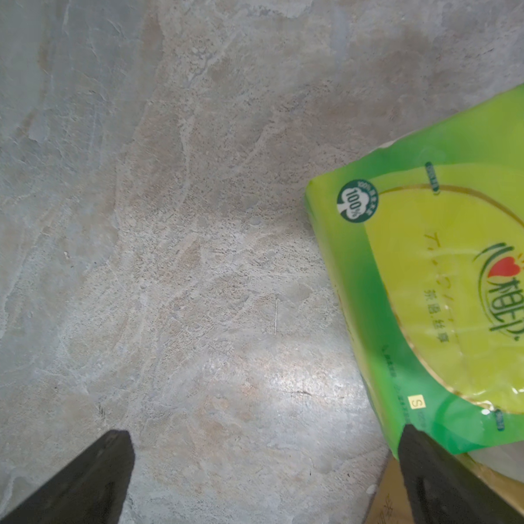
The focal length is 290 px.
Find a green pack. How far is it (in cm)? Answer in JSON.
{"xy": [457, 226], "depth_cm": 10.9}
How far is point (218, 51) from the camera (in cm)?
17.3
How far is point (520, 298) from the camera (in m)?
0.11
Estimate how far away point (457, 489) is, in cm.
6.5
